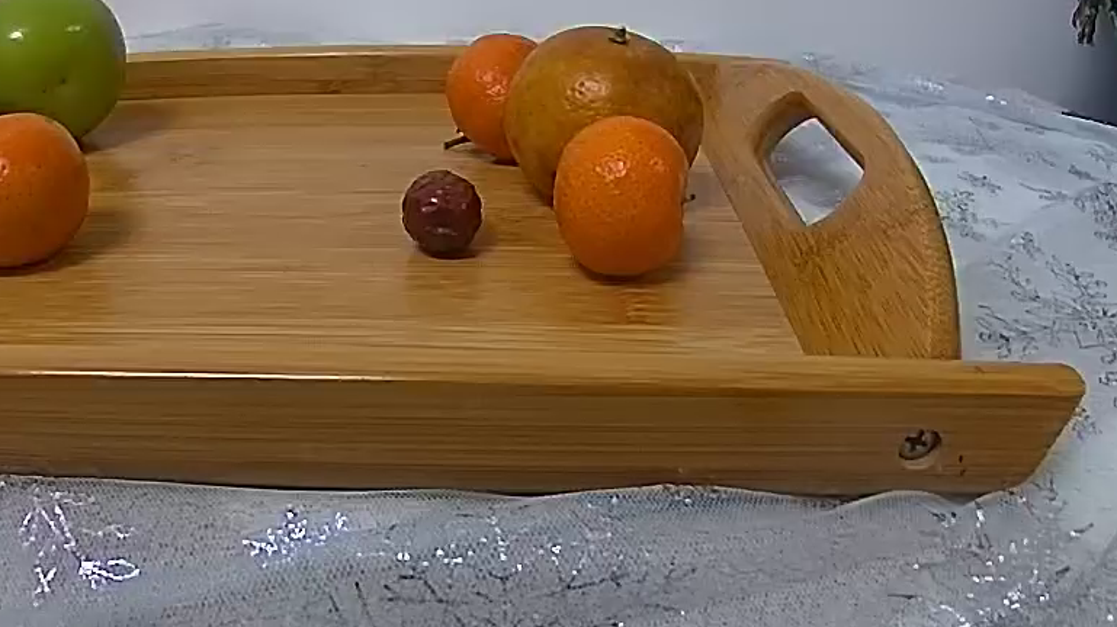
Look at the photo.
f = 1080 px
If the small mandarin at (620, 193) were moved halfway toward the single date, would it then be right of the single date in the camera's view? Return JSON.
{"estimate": "yes"}

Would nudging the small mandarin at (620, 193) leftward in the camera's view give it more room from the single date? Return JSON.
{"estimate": "no"}

